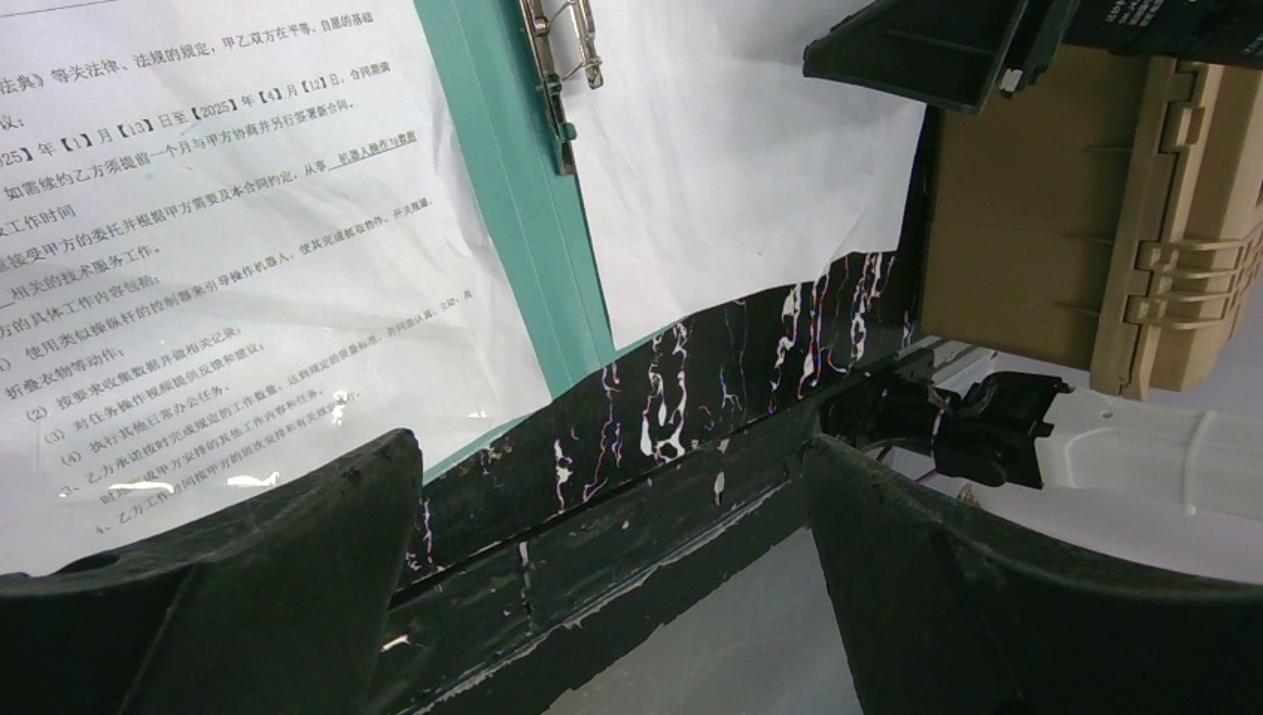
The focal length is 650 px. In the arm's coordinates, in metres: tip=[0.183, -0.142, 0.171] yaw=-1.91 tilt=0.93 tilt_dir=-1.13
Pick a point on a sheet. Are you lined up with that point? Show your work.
Sheet: at (261, 313)
Going straight down, the gripper lands at: (349, 330)
Error right in the picture ≈ -0.031 m
Error up in the picture ≈ 0.010 m
Picture right, in the arm's axes = (cos(yaw), sin(yaw)) = (cos(-1.91), sin(-1.91)) = (-0.333, -0.943)
Picture up, in the arm's axes = (-sin(yaw), cos(yaw)) = (0.943, -0.333)
Move = error right × picture right + error up × picture up = -0.031 × (-0.333, -0.943) + 0.010 × (0.943, -0.333) = (0.020, 0.026) m
New position = tip + move = (0.183, -0.142) + (0.020, 0.026) = (0.203, -0.116) m
Length of the move = √(0.020² + 0.026²) = 0.033 m
Lined up (within 0.02 m)? 0.033 ≥ 0.02, so no
